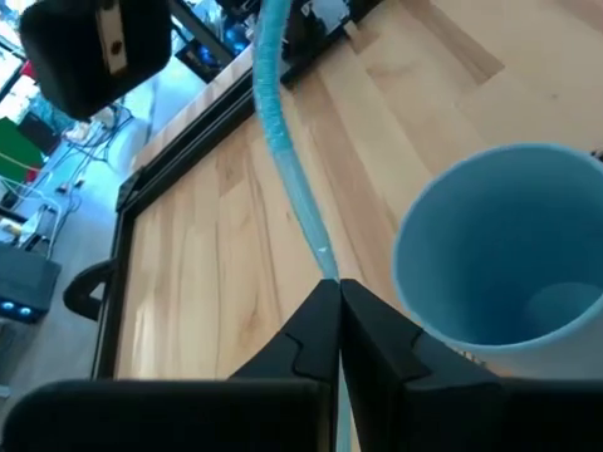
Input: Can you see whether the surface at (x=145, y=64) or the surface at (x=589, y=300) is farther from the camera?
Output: The surface at (x=589, y=300).
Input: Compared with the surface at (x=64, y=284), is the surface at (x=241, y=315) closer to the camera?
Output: Yes.
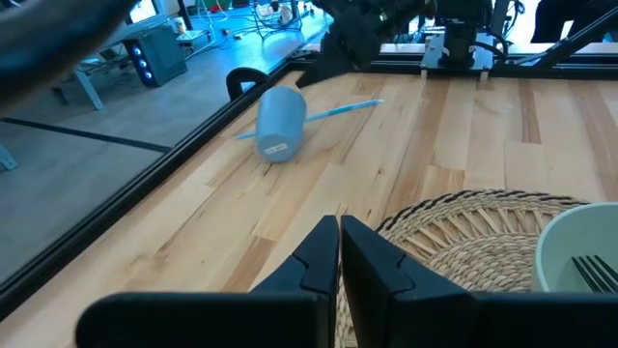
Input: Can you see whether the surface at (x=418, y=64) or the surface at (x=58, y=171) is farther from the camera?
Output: The surface at (x=58, y=171).
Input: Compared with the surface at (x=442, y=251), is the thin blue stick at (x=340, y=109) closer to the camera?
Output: No.
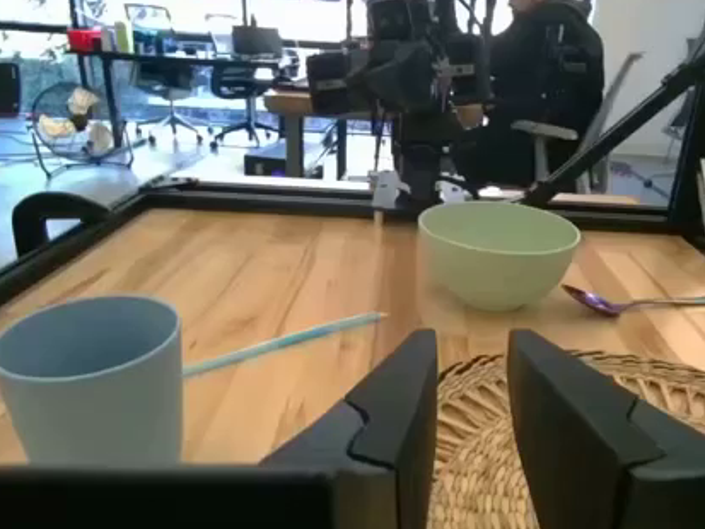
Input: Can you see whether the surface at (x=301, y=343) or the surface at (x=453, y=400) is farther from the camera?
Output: The surface at (x=301, y=343).
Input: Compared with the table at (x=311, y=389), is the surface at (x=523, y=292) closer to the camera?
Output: No.
